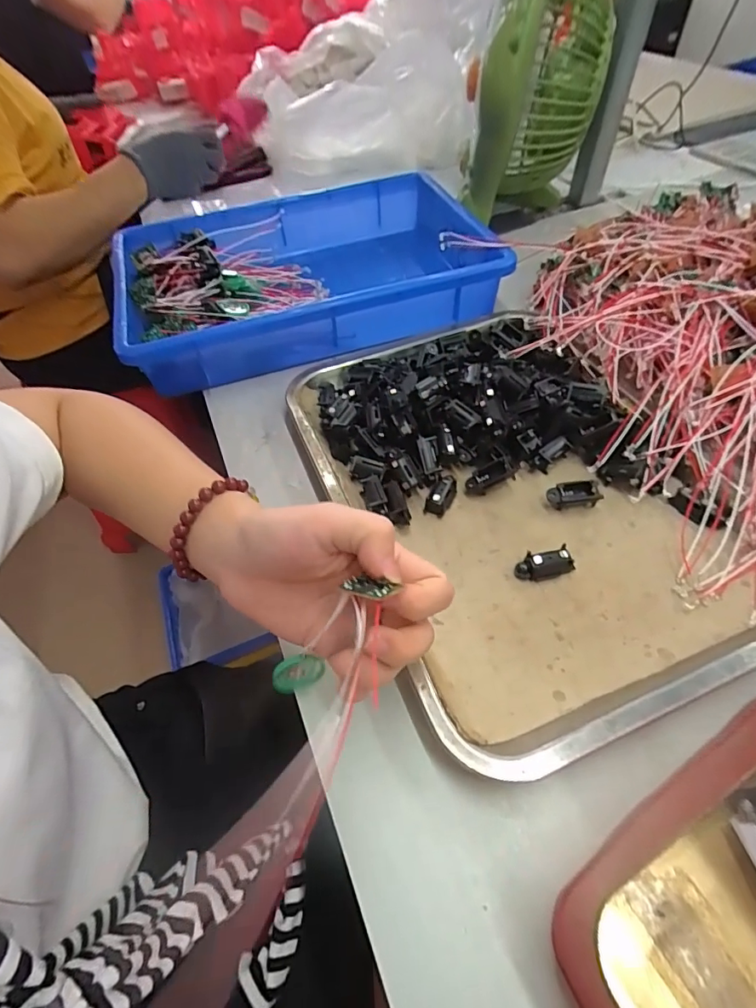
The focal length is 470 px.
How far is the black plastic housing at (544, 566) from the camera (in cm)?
30.3
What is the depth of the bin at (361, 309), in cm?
50.6
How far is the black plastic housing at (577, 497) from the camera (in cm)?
33.4
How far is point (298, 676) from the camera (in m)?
0.256
